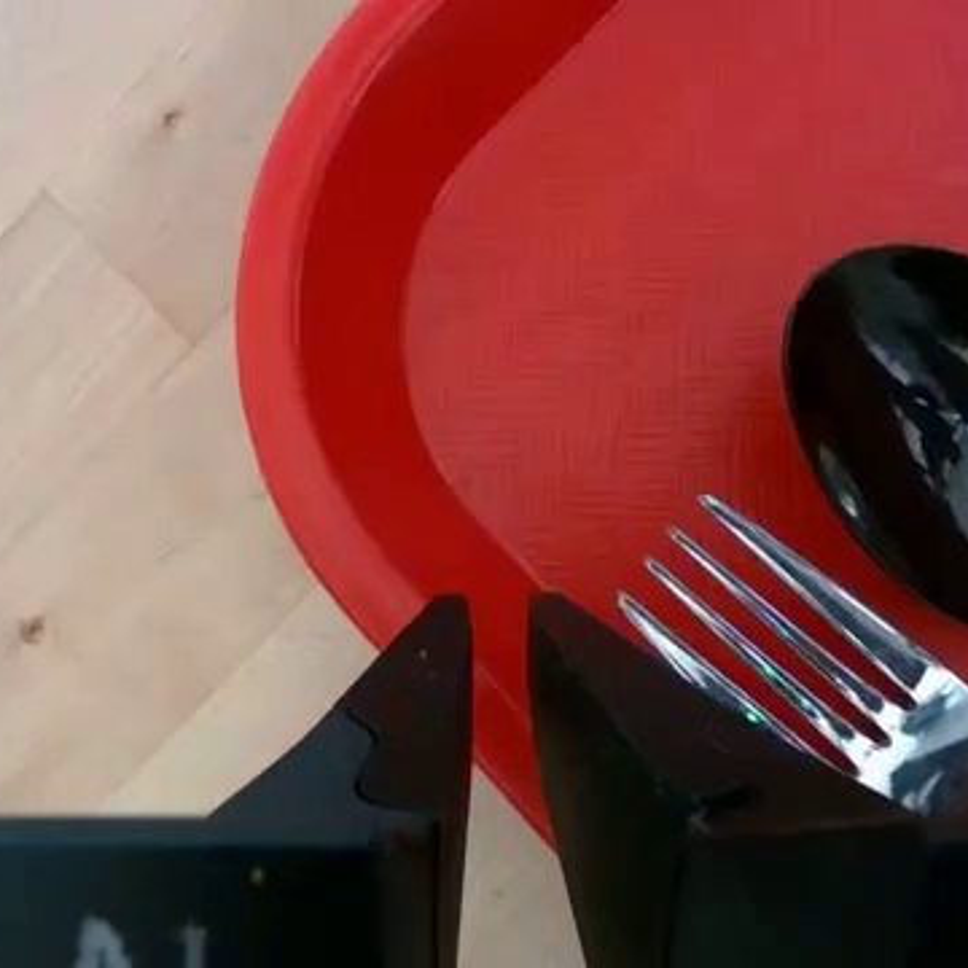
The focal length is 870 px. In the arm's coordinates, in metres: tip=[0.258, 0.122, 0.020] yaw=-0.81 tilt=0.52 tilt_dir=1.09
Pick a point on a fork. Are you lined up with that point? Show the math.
Fork: pixel (945, 767)
Going straight down, the gripper lands at: (515, 637)
Gap right in the picture ≈ 0.058 m
Gap up in the picture ≈ -0.016 m
Picture right, in the arm's axes = (cos(yaw), sin(yaw)) = (cos(-0.81), sin(-0.81)) = (0.689, -0.724)
Picture up, in the arm's axes = (-sin(yaw), cos(yaw)) = (0.724, 0.689)
Move = gap right × picture right + gap up × picture up = 0.058 × (0.689, -0.724) + (-0.016) × (0.724, 0.689) = (0.028, -0.053) m
New position = tip + move = (0.258, 0.122) + (0.028, -0.053) = (0.286, 0.069) m
Length of the move = √(0.028² + (-0.053)²) = 0.060 m
Lined up (within 0.02 m)? 0.060 ≥ 0.02, so no
